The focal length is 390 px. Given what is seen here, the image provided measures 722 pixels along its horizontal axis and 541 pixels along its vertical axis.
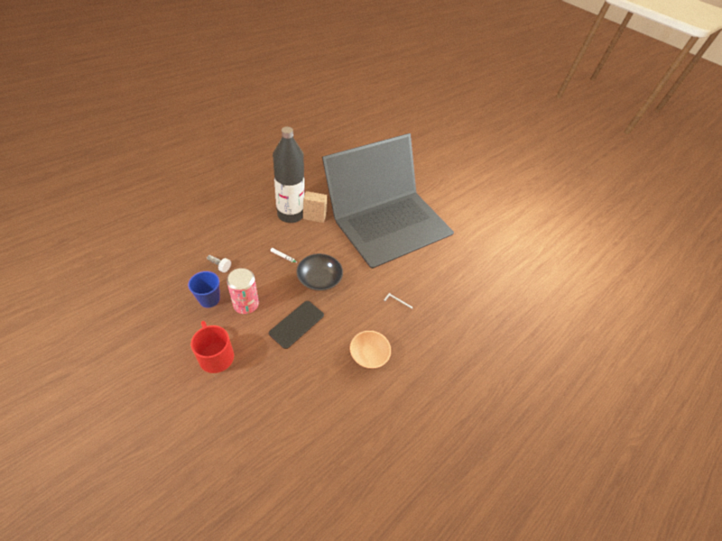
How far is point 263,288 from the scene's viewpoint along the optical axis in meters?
1.111

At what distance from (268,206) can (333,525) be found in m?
0.934

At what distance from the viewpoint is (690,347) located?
1.148 m

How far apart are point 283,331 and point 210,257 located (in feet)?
1.040

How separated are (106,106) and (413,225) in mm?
1307

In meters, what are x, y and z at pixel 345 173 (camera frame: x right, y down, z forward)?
(-0.051, -0.310, 1.258)

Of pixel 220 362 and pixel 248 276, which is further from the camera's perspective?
pixel 248 276

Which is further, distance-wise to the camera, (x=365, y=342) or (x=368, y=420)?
(x=365, y=342)

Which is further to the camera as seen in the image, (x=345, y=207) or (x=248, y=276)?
(x=345, y=207)

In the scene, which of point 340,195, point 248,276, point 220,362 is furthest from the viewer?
point 340,195

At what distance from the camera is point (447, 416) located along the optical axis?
0.943m

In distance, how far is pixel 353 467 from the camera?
2.792ft

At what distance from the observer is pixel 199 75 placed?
178.4cm

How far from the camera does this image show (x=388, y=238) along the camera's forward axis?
1.268 metres

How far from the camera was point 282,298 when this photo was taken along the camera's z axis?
1.098 m

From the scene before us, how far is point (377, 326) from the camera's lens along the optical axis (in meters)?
1.074

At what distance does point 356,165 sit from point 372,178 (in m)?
0.076

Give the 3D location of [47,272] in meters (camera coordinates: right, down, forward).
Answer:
(-0.849, 0.006, 1.065)

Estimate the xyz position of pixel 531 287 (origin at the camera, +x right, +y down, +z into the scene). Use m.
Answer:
(0.529, 0.052, 1.223)

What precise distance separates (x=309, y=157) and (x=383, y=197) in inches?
14.06

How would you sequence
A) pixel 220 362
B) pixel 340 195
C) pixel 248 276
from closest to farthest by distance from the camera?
1. pixel 220 362
2. pixel 248 276
3. pixel 340 195

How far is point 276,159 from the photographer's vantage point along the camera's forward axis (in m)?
1.099

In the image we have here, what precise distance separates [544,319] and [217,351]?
0.912m
